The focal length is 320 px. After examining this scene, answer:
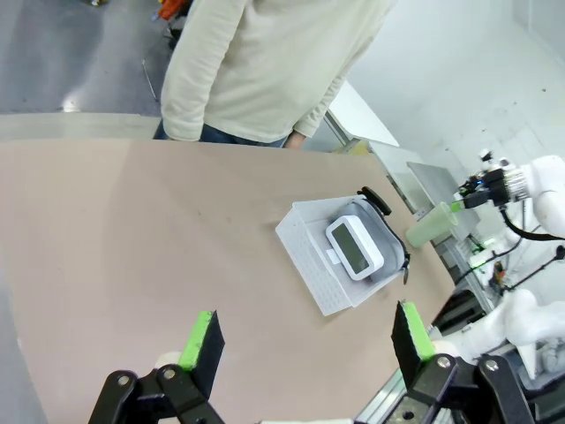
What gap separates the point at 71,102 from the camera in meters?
1.50

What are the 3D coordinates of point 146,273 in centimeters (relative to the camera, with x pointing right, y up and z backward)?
(-18.5, -7.7, -40.6)

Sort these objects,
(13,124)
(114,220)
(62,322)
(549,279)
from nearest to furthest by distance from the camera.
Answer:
1. (62,322)
2. (114,220)
3. (13,124)
4. (549,279)

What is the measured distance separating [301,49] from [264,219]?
0.35 metres

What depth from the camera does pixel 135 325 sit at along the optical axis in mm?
354

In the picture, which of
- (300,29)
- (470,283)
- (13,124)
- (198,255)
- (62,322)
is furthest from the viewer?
(470,283)

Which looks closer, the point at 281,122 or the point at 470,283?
the point at 281,122

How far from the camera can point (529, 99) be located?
2203 mm

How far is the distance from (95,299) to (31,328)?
0.09m

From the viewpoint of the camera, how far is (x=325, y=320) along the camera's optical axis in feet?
1.84

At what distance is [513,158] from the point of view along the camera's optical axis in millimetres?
2466

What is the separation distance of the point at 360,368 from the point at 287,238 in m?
0.28

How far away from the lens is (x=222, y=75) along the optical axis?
595 millimetres

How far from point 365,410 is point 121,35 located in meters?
2.95

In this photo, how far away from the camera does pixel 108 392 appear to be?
0.08m

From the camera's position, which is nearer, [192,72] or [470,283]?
[192,72]

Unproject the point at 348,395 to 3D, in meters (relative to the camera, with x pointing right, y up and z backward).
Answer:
(0.113, -0.306, -0.484)

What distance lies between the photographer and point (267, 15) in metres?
0.50

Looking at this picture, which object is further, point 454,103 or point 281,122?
point 454,103

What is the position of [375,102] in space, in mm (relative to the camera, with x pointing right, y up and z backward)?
(854, 1051, -2725)

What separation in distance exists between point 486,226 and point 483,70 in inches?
62.14

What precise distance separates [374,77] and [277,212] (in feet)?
7.33

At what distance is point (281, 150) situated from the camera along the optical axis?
2.657 ft
